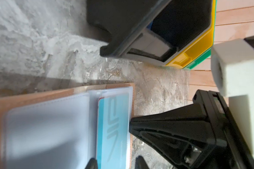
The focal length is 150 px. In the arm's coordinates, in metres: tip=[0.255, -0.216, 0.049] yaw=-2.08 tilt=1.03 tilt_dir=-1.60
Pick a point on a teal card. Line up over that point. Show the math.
Teal card: pixel (112, 139)
Where the gripper would land: (80, 152)
Gap right in the image ≈ 0.038 m
Gap up in the image ≈ -0.004 m
Image right, in the arm's axes = (cos(yaw), sin(yaw)) = (cos(-2.08), sin(-2.08)) = (-0.487, -0.873)
Image up, in the arm's axes = (-sin(yaw), cos(yaw)) = (0.873, -0.487)
Move = gap right × image right + gap up × image up = 0.038 × (-0.487, -0.873) + (-0.004) × (0.873, -0.487) = (-0.022, -0.031) m
New position = tip + move = (0.255, -0.216) + (-0.022, -0.031) = (0.233, -0.247) m
Length of the move = √((-0.022)² + (-0.031)²) = 0.038 m
Lined up before moving (within 0.02 m)? 0.038 ≥ 0.02, so no
